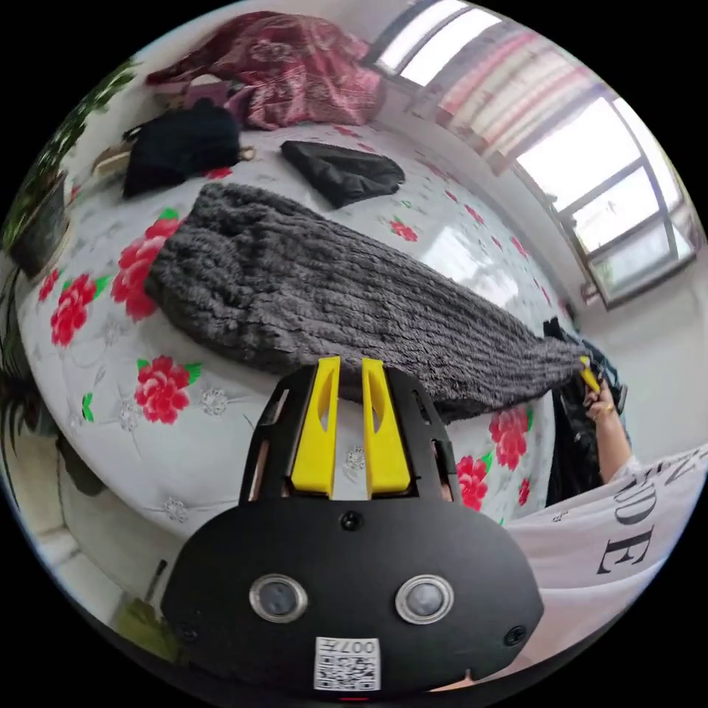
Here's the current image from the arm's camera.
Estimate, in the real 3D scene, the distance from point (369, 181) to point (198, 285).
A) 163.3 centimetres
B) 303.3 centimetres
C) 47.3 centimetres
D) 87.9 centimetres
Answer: C
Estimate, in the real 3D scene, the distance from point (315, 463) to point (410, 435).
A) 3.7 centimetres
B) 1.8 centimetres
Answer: A
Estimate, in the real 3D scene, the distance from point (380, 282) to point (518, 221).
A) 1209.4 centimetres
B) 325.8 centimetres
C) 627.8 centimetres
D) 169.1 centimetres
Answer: D
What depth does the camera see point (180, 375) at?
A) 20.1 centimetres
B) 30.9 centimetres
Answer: A
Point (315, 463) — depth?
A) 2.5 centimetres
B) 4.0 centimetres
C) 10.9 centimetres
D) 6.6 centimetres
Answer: D
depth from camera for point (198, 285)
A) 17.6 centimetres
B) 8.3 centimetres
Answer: A
